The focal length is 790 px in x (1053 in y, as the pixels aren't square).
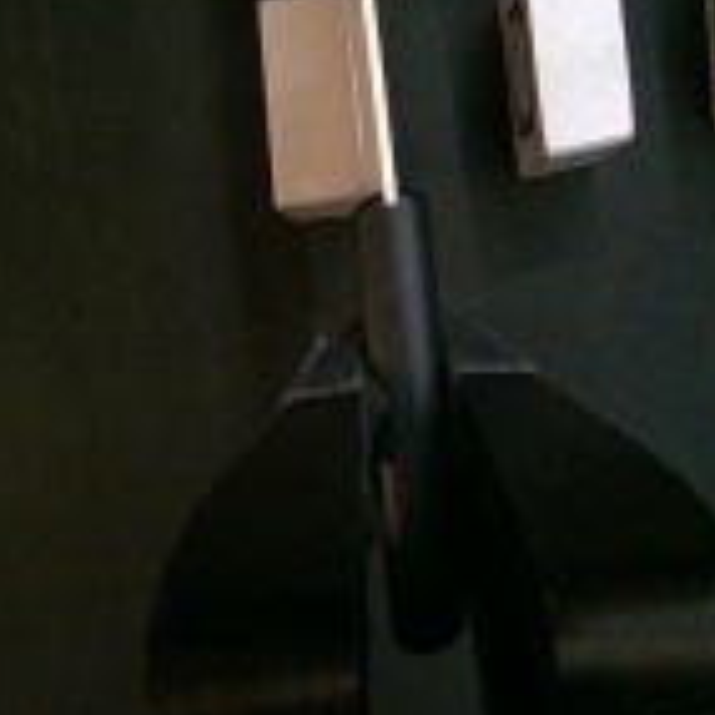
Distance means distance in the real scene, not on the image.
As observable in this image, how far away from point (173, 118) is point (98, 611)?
3.95 inches

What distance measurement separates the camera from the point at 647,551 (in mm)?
78

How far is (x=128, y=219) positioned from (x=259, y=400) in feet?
0.16

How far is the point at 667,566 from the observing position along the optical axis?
3.00 inches

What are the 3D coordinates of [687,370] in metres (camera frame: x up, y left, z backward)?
(-0.002, -0.088, -0.209)

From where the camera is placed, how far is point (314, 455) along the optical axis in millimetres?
100

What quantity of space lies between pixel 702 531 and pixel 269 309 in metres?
0.14

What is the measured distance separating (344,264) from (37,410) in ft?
0.28

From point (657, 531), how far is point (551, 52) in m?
0.12

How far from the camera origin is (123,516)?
21.4 cm

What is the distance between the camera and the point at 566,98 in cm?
17.6

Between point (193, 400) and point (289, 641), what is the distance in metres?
0.14

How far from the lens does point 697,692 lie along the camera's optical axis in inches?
2.84

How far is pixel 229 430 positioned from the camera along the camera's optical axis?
21.3 cm

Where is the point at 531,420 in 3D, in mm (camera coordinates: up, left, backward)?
(-6, -23, -104)

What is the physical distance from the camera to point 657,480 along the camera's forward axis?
0.09 metres

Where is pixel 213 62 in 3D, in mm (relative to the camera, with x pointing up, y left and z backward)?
(59, 38, -208)

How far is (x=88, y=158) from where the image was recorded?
0.21m
